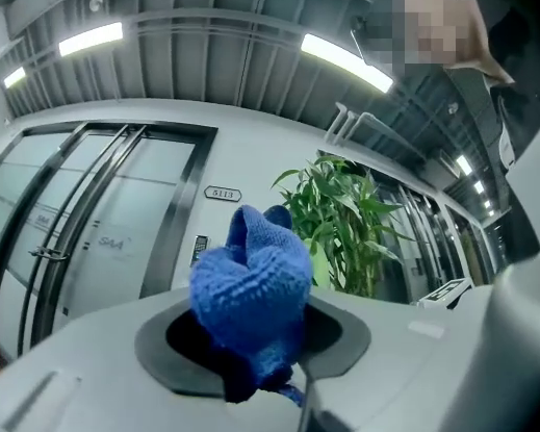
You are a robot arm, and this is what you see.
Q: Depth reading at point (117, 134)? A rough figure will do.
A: 98 cm.
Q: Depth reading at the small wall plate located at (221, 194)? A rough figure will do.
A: 106 cm.
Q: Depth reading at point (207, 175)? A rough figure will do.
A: 111 cm.
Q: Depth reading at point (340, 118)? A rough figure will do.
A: 163 cm.
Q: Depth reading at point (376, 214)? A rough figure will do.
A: 70 cm.
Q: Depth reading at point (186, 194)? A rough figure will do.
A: 96 cm.
